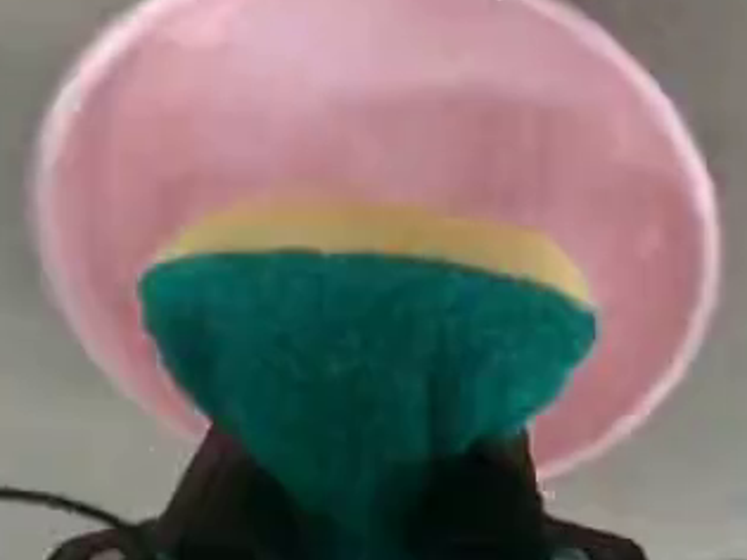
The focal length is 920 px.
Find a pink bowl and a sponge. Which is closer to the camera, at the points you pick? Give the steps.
Pink bowl: at (340, 67), depth: about 20.8 cm
Sponge: at (361, 340), depth: about 12.3 cm
Comparison: 12.3 < 20.8
Closer to the camera: sponge
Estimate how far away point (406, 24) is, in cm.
20.2
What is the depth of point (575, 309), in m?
0.129
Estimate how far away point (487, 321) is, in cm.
12.6
